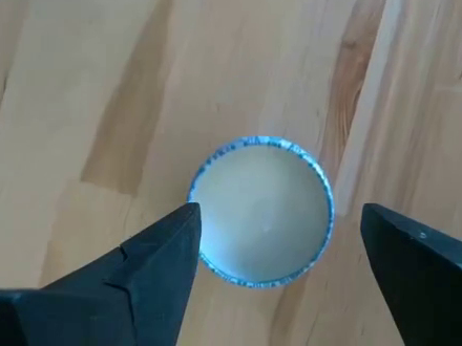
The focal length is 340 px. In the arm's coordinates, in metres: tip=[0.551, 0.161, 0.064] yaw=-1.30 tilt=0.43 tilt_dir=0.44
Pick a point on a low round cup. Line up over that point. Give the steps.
Low round cup: pixel (261, 210)
Spot straight below the gripper: (288, 208)
Gap right in the picture ≈ -0.010 m
Gap up in the picture ≈ 0.000 m
Picture right, in the arm's axes = (cos(yaw), sin(yaw)) = (cos(-1.30), sin(-1.30)) = (0.267, -0.964)
Picture up, in the arm's axes = (-sin(yaw), cos(yaw)) = (0.964, 0.267)
Move = gap right * picture right + gap up * picture up = -0.010 * (0.267, -0.964) + 0.000 * (0.964, 0.267) = (-0.003, 0.010) m
New position = tip + move = (0.551, 0.161) + (-0.003, 0.010) = (0.548, 0.171) m
Distance to move = sqrt((-0.003)^2 + 0.010^2) = 0.010 m
Lined up already (within 0.02 m)? 0.010 < 0.02, so yes
